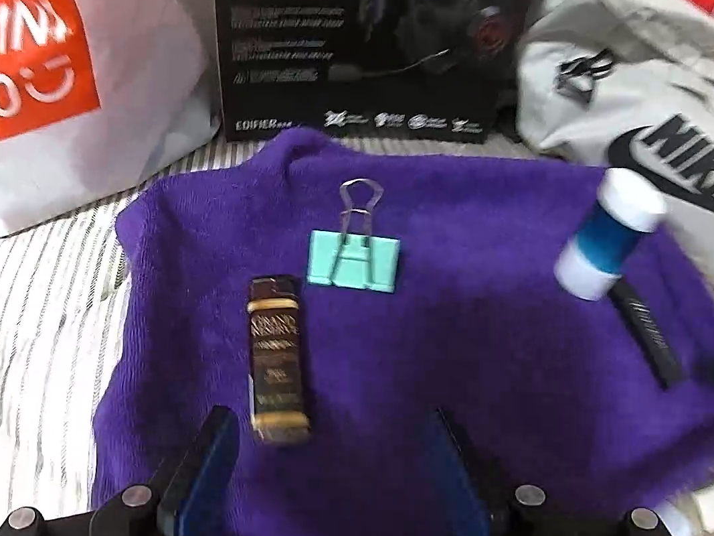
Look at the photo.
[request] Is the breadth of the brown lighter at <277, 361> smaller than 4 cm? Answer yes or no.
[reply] yes
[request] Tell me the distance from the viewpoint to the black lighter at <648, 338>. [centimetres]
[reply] 18.6 cm
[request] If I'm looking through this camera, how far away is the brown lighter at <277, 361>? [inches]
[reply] 6.6 in
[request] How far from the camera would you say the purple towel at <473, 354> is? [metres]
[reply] 0.186 m
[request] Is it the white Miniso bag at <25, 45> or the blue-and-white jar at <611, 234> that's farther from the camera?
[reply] the blue-and-white jar
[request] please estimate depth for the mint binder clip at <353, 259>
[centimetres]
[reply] 19.5 cm
